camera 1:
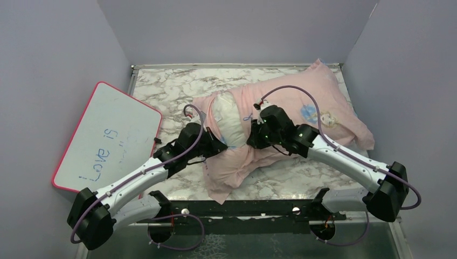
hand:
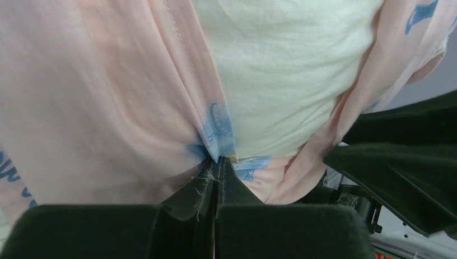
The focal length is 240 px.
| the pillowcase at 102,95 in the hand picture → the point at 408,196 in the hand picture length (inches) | 7.4 |
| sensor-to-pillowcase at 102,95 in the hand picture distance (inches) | 3.7 |
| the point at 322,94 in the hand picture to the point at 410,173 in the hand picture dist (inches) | 3.0 |
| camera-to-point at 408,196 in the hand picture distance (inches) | 6.2 |
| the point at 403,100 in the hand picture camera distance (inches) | 24.2 |
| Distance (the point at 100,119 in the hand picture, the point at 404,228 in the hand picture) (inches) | 18.4 |
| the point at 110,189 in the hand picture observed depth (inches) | 5.0 |
